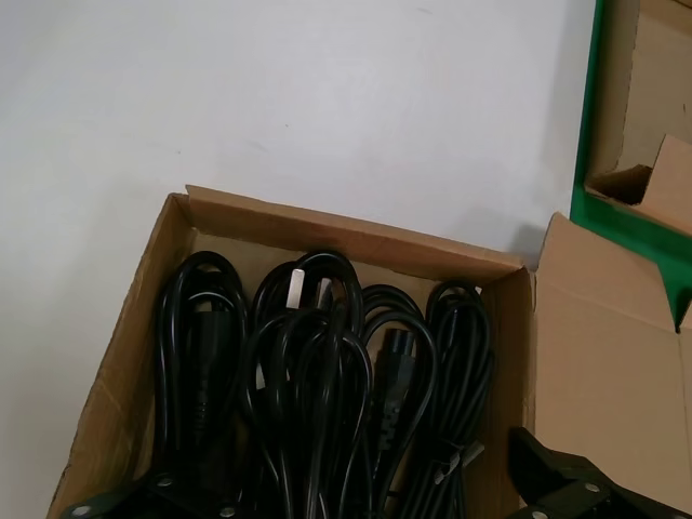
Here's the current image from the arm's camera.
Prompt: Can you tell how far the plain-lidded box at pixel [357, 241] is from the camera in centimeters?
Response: About 22.1 centimetres.

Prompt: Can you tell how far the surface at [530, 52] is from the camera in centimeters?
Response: About 33.2 centimetres.

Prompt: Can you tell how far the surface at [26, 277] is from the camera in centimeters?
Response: About 21.8 centimetres.

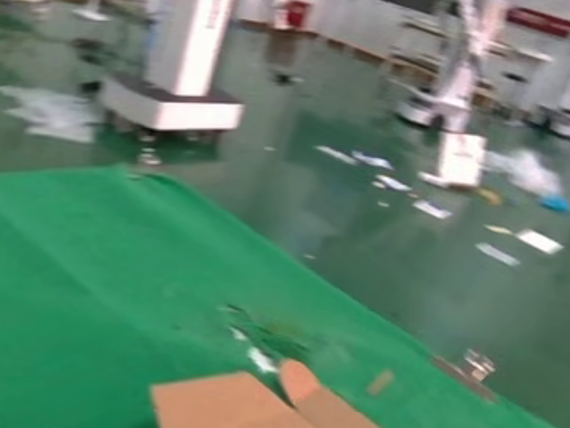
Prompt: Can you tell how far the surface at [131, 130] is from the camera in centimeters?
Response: About 350.5 centimetres.

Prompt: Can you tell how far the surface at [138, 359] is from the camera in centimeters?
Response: About 53.6 centimetres.

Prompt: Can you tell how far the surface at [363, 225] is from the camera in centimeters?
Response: About 320.4 centimetres.

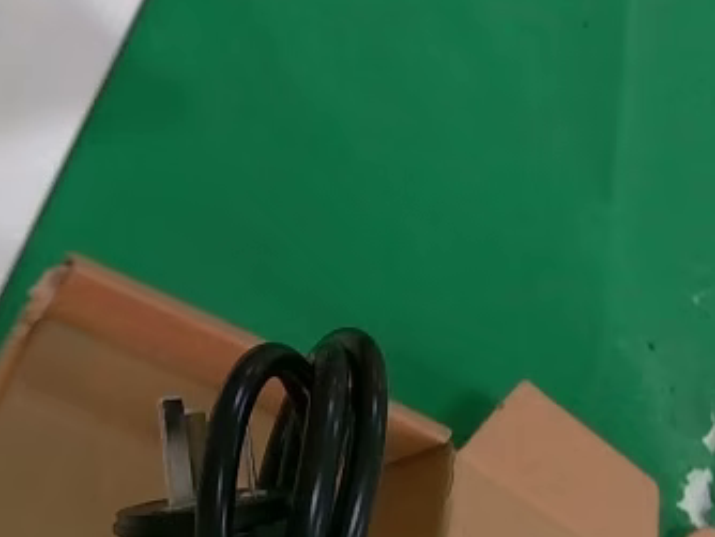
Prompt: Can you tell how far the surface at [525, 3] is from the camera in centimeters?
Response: About 57.2 centimetres.

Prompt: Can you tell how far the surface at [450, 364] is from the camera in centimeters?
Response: About 43.7 centimetres.

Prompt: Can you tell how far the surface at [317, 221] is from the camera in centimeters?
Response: About 42.3 centimetres.

